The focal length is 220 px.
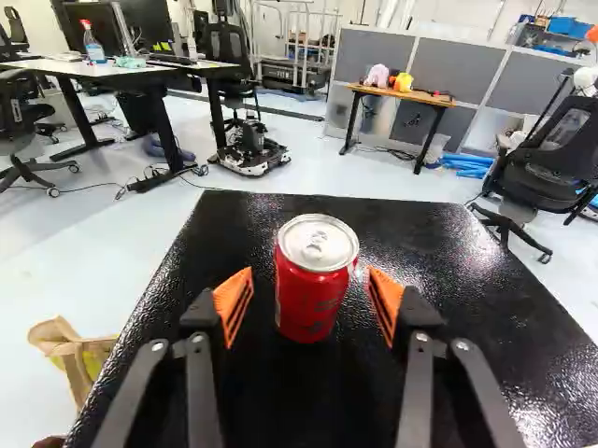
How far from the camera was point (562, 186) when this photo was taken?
1285mm

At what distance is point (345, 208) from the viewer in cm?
37.2

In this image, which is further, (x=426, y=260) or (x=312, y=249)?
(x=426, y=260)

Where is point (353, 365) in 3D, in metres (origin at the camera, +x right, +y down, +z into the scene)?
(0.039, 0.114, 0.192)

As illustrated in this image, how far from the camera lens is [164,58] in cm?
159.2

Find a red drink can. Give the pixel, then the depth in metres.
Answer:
(310,302), 0.160 metres

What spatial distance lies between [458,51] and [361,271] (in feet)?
9.88

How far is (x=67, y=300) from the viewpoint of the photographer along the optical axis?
1008 millimetres

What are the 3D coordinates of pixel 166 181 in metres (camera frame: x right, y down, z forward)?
(-1.181, -0.436, 1.858)

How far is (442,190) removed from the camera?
223.2 cm

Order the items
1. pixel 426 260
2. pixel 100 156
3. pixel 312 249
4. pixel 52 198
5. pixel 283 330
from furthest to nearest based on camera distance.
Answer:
pixel 100 156 → pixel 52 198 → pixel 426 260 → pixel 283 330 → pixel 312 249

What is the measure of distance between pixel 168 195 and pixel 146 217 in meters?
0.29

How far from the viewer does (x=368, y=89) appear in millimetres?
2099

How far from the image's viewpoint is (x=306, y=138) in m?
3.01

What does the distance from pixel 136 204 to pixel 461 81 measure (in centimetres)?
324.3

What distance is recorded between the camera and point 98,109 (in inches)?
118.99

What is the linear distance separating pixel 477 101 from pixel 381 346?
3185 mm

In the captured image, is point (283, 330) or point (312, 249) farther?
point (283, 330)
